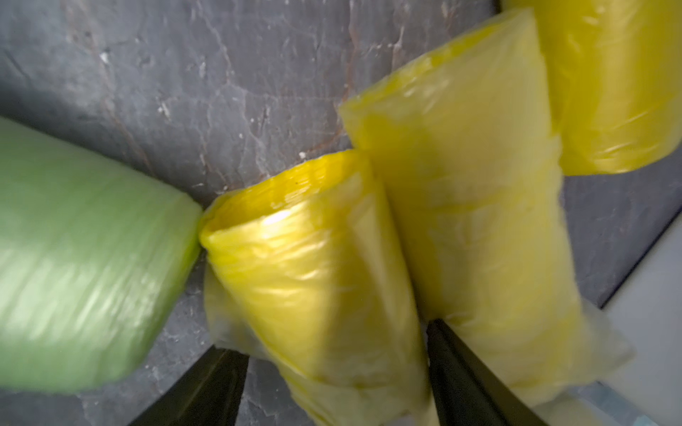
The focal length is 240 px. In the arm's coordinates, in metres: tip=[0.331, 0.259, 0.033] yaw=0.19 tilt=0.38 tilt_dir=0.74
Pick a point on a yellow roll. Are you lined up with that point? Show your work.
Yellow roll: at (287, 261)
Spot straight below the gripper: (337, 342)
Offset right in the image ≈ -0.020 m
Offset up in the image ≈ 0.045 m
Image right, in the arm's axes = (cos(yaw), sin(yaw)) = (cos(0.19), sin(0.19)) = (0.982, 0.189)
Image up, in the arm's axes = (-sin(yaw), cos(yaw)) = (-0.189, 0.982)
Move = offset right × image right + offset up × image up = -0.020 × (0.982, 0.189) + 0.045 × (-0.189, 0.982) = (-0.028, 0.040) m
New position = tip + move = (0.331, 0.259) + (-0.028, 0.040) = (0.303, 0.299) m
Length of the move = √((-0.028)² + 0.040²) = 0.049 m
Lined up (within 0.02 m)? 0.049 ≥ 0.02, so no
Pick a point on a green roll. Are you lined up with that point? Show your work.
Green roll: at (100, 247)
Spot straight below the gripper: (337, 342)
Offset right in the image ≈ -0.058 m
Offset up in the image ≈ 0.053 m
Image right, in the arm's axes = (cos(yaw), sin(yaw)) = (cos(0.19), sin(0.19)) = (0.982, 0.189)
Image up, in the arm's axes = (-sin(yaw), cos(yaw)) = (-0.189, 0.982)
Move = offset right × image right + offset up × image up = -0.058 × (0.982, 0.189) + 0.053 × (-0.189, 0.982) = (-0.067, 0.041) m
New position = tip + move = (0.331, 0.259) + (-0.067, 0.041) = (0.264, 0.300) m
Length of the move = √((-0.067)² + 0.041²) = 0.079 m
Lined up (within 0.02 m)? 0.079 ≥ 0.02, so no
